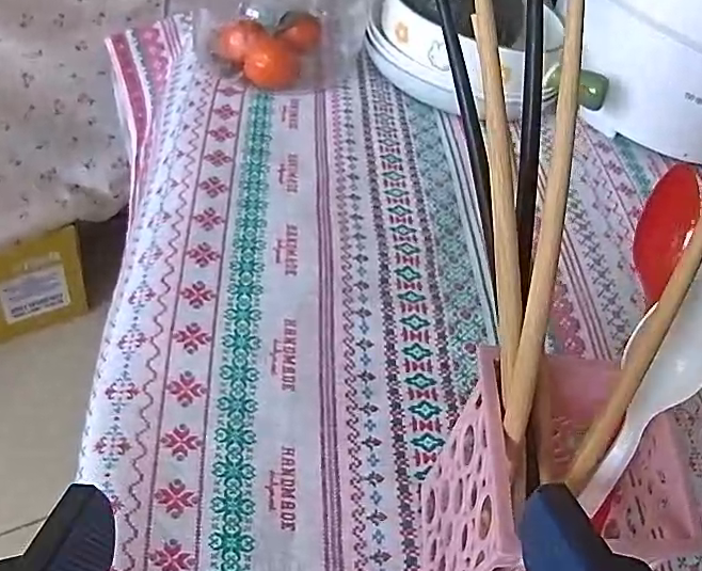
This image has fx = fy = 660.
Of the two, the point at <376, 508> and the point at <568, 461>, which one is farther back?
the point at <376, 508>
Estimate the camera's range to the pink lattice holder at pixel <476, 509>.
~20.4 cm
The pink lattice holder at pixel <476, 509> is how far from the point at <376, 508>?
~8.8 cm
Give the 3D distance separating the point at <517, 444> and the point at <207, 266>.
~20.9 cm
